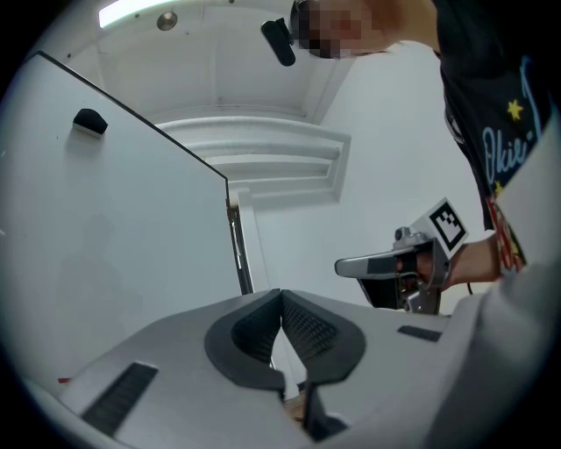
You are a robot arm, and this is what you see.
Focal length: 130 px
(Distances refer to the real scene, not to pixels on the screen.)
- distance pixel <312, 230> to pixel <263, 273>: 578 millimeters
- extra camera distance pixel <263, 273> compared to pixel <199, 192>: 381 millimeters
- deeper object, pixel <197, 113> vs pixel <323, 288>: Pixel <197, 113>
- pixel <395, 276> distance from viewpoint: 123 millimeters
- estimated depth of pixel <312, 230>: 1188 millimeters
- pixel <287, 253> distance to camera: 1056 millimeters
